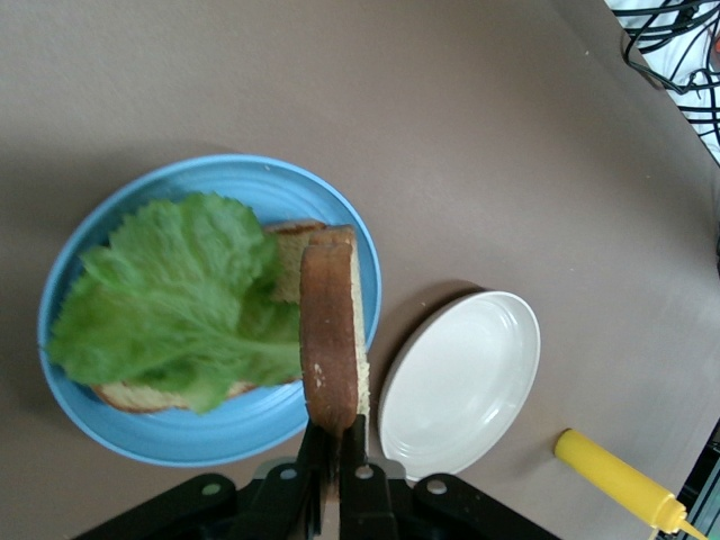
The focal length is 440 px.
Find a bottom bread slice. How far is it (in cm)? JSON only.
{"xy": [127, 395], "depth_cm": 24.3}
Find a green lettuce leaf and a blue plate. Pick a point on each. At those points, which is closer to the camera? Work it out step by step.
Green lettuce leaf: at (169, 299), depth ≈ 21.9 cm
Blue plate: at (232, 419), depth ≈ 29.7 cm
Depths: 21.9 < 29.7
Answer: green lettuce leaf
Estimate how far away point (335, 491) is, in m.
0.146
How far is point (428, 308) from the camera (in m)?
0.384
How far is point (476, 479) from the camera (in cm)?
52.3
